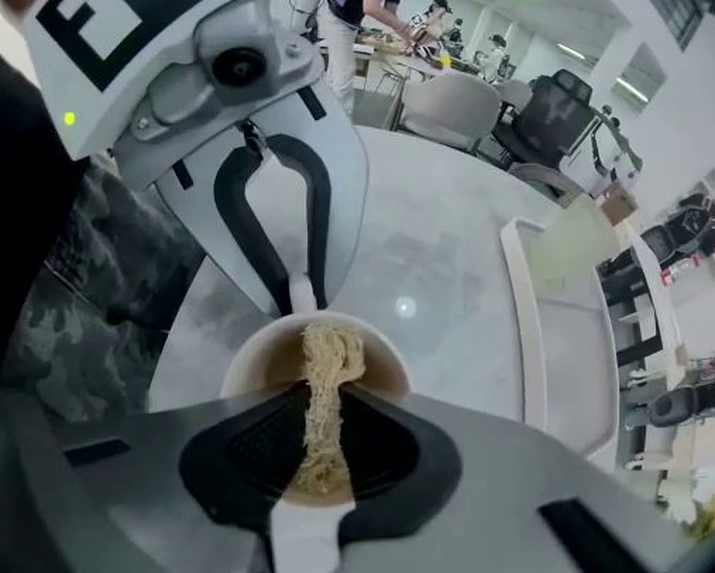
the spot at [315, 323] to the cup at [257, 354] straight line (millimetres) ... 35
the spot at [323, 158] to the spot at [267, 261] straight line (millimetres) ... 57
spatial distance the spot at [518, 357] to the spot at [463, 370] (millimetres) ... 79
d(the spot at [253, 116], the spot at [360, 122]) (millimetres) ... 1988
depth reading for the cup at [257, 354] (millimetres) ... 103
